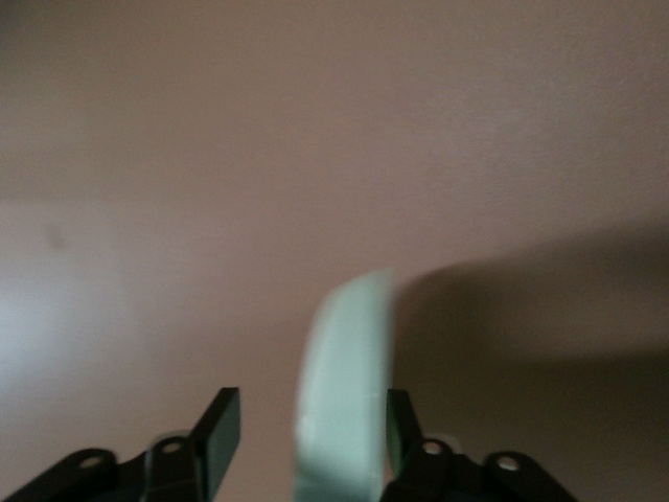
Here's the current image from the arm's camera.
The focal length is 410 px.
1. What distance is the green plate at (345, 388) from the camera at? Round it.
About 17 cm.
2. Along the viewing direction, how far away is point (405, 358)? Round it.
About 25 cm.
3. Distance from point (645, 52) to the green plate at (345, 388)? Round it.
About 19 cm.
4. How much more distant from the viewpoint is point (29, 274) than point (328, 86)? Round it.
About 22 cm.
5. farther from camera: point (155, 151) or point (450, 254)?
Point (155, 151).
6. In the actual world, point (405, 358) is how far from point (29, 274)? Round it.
About 45 cm.
